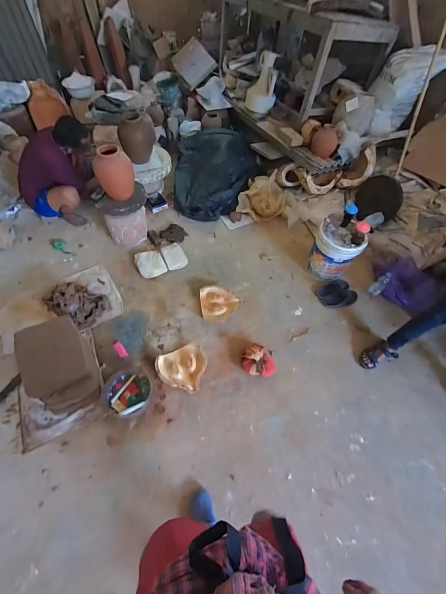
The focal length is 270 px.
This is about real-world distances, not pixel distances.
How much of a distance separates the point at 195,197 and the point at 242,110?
1.055m

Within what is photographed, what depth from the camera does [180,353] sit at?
5.132 ft

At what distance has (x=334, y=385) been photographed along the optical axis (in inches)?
59.51

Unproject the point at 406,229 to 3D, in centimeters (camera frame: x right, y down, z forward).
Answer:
(129.2, -47.5, 189.7)

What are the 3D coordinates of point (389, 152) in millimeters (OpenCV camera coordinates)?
(1364, -1187, 2215)

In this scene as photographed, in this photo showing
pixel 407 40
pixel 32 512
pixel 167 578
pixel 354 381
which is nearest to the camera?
pixel 167 578

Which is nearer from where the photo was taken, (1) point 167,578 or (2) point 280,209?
(1) point 167,578

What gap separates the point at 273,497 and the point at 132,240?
5.583ft

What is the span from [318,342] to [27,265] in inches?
76.33

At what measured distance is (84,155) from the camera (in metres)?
1.846

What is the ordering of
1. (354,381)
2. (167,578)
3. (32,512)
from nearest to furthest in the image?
(167,578) → (32,512) → (354,381)

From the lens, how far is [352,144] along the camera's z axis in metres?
2.001

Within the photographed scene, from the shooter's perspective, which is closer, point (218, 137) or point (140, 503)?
point (140, 503)

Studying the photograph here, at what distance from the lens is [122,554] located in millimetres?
1112

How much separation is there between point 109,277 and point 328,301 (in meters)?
1.482

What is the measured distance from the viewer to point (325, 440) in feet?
4.525

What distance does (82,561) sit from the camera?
1.094 m

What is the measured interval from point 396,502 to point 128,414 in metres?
1.343

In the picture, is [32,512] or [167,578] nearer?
[167,578]

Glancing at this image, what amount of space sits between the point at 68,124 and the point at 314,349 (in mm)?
2017

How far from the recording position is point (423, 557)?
114.5 centimetres

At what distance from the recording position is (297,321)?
5.791ft

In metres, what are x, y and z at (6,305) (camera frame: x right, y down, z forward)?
(-1.324, 0.052, 1.648)
